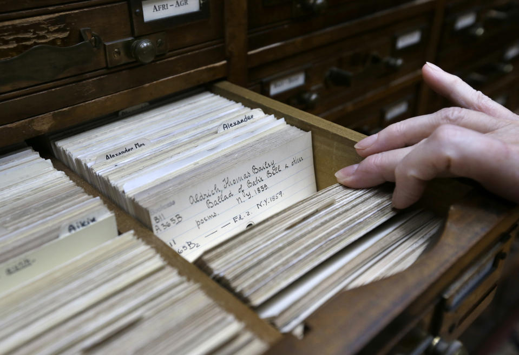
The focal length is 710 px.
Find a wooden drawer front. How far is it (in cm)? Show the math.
Position in the image: (345, 66)
Edge pixels: (262, 92), (426, 42)
Apparent span = sqrt((426 - 262)**2 + (92 - 42)**2) = 171 px
Actual span ~ 22.5 cm
Distance from the camera = focal length * actual span / apparent span = 710 * 22.5 / 171 = 93.4 cm
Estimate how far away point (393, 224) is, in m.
0.583
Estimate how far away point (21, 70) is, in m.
0.606
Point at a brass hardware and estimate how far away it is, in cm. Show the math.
Position in the image: (136, 49)
Edge pixels: (106, 56), (166, 43)
Apparent span = sqrt((166 - 106)**2 + (56 - 43)**2) = 61 px
Actual span ~ 5.9 cm
Distance from the camera = focal length * actual span / apparent span = 710 * 5.9 / 61 = 68.7 cm
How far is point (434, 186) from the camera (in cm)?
59.3
